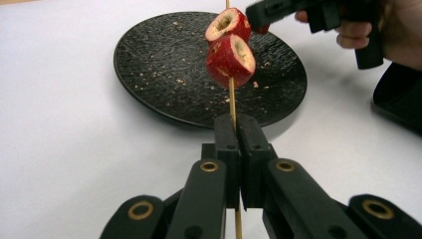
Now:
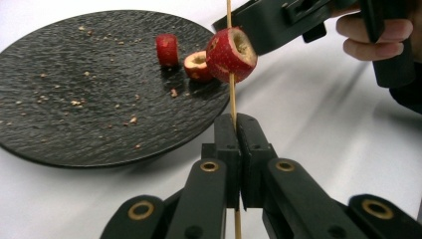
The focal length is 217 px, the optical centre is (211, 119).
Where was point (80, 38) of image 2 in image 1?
[174, 31]
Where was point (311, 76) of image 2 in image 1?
[362, 86]
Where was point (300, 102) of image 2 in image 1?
[354, 106]
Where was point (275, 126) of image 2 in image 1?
[335, 122]
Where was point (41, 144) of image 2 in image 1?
[167, 106]
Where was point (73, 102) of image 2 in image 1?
[178, 80]
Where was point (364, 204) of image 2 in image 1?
on the gripper
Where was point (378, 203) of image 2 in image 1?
on the gripper
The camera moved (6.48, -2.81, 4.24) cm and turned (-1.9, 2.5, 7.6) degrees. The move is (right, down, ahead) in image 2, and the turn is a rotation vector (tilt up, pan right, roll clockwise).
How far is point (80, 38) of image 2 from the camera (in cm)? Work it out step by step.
Same point in image 1: (174, 31)
Lens distortion: small
With the camera's turn undone = (174, 31) rotated by (1.9, -2.5, -7.6) degrees = (152, 28)
Disparity in x = 152 - 80 = 72 px
Pixels from centre = 152 - 211 = -59 px
Depth = (focal length · move right - pixels from centre · move ahead) / disparity = (217 · 6.48 - (-59) · 4.24) / 72 = (1406.16 - (-250.16)) / 72 = 1656.32 / 72 = 23.0 cm
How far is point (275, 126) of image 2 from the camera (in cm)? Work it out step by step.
Same point in image 1: (335, 122)
Lens distortion: small
With the camera's turn undone = (335, 122) rotated by (1.9, -2.5, -7.6) degrees = (322, 99)
Disparity in x = 322 - 275 = 47 px
Pixels from centre = 322 - 211 = 111 px
Depth = (focal length · move right - pixels from centre · move ahead) / disparity = (217 · 6.48 - 111 · 4.24) / 47 = (1406.16 - 470.64) / 47 = 935.52 / 47 = 19.9 cm
